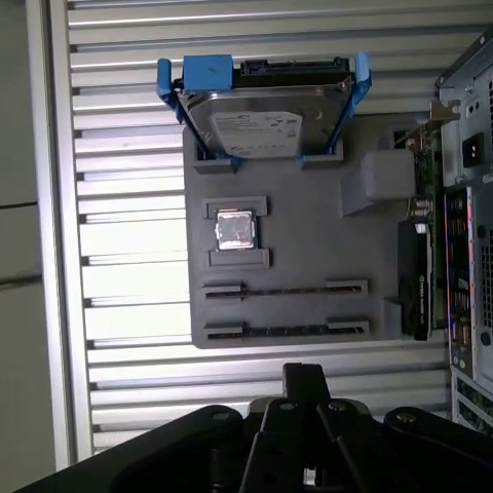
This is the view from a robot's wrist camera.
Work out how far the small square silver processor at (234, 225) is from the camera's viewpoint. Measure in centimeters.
The estimated depth of the small square silver processor at (234, 225) from the camera is 35.8 cm.

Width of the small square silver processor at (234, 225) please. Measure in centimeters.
The small square silver processor at (234, 225) is roughly 3.4 cm across.

